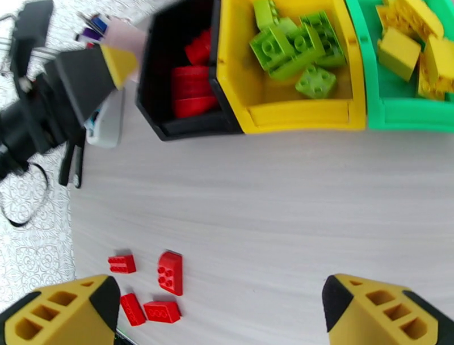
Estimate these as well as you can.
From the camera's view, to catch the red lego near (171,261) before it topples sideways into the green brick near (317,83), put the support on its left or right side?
right
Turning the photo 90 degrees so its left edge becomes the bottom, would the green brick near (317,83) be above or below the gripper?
above
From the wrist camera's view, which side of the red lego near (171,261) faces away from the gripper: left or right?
left
